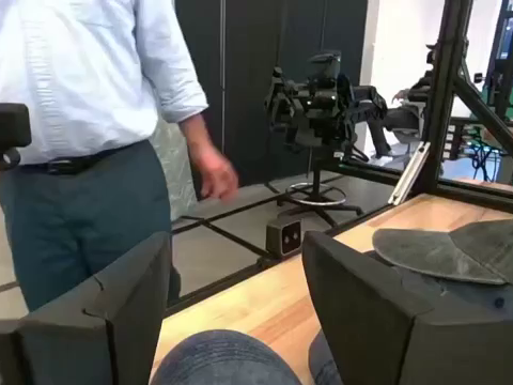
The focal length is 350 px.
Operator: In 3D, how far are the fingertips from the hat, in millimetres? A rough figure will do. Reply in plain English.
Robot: Approximately 311mm.
